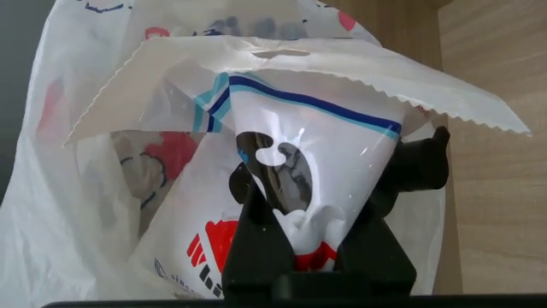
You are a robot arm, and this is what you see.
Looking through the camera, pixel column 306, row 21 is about 17.6 centimeters away.
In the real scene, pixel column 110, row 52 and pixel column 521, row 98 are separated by 46.6 centimeters, point to point.
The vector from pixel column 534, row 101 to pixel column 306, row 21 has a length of 35.8 centimeters.
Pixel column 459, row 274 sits 39.9 centimeters from the camera.
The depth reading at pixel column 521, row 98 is 36.3 centimeters.
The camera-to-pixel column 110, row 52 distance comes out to 13.3 centimeters.
